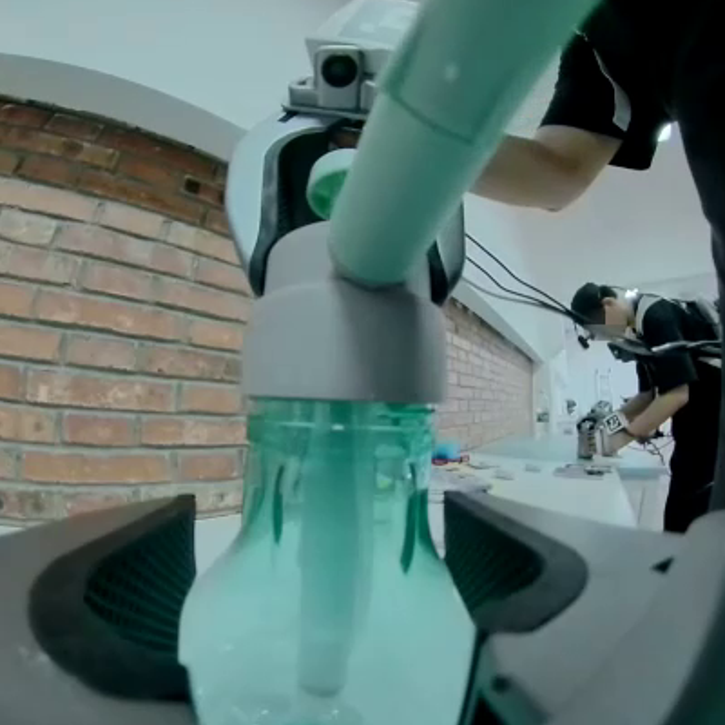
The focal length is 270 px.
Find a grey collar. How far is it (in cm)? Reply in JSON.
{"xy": [347, 338], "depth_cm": 6.7}
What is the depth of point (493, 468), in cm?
79.2
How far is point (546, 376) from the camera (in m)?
2.31
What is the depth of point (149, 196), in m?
0.40
